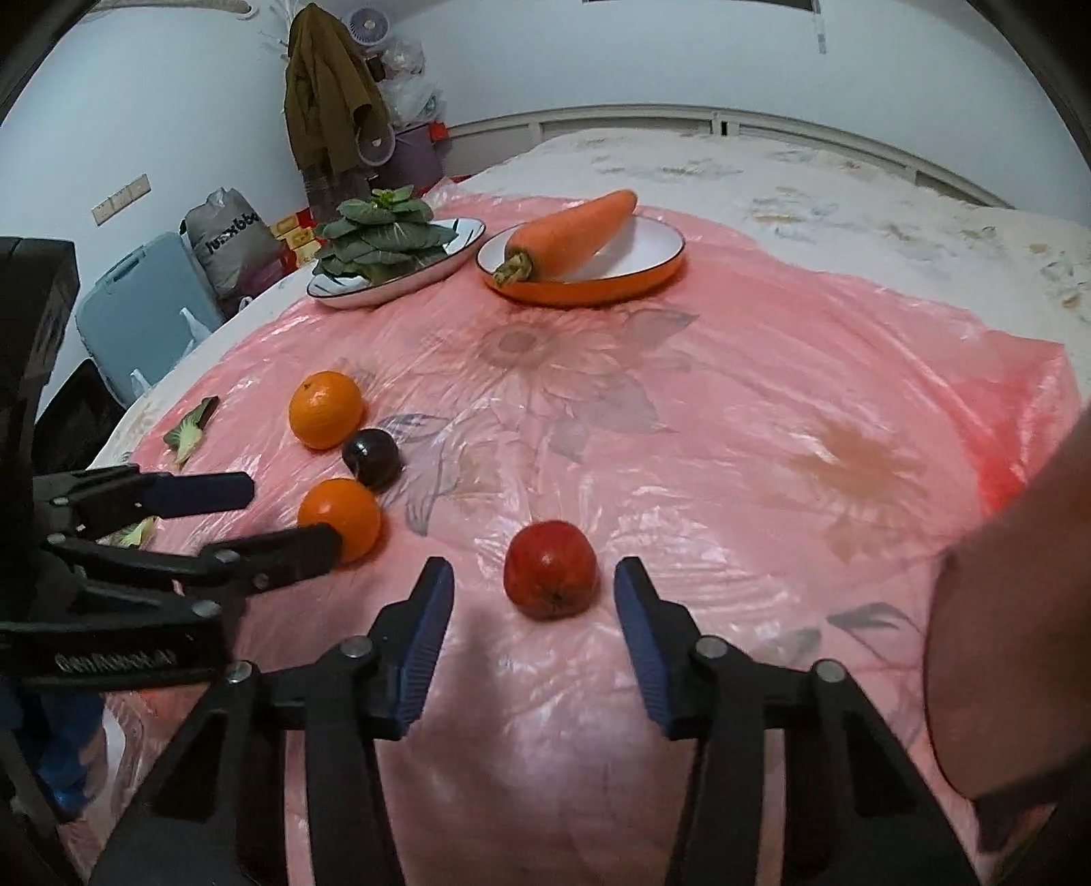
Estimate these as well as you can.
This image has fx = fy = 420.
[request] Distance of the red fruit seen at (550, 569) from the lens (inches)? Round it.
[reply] I'd estimate 5 in.
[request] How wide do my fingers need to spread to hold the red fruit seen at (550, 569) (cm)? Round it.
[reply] Approximately 3 cm.
